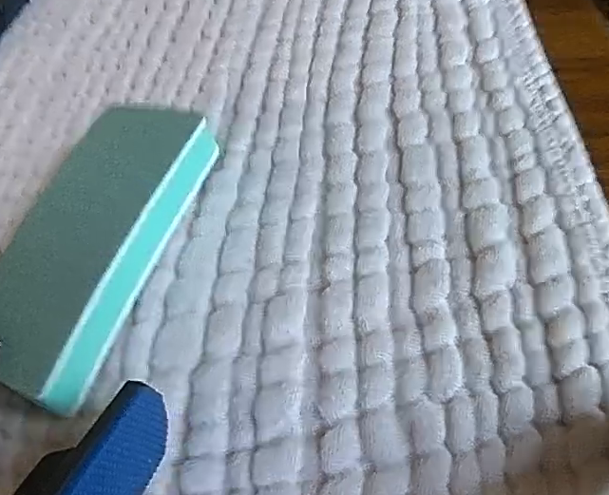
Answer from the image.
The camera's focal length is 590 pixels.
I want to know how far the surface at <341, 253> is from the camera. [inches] 5.6in.
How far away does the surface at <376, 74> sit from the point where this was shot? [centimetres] 17.6cm.
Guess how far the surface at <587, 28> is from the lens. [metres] 0.178m.
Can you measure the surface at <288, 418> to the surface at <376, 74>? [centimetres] 10.8cm.
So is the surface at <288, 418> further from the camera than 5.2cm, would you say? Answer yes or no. Yes.
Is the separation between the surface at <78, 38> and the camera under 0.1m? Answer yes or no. No.
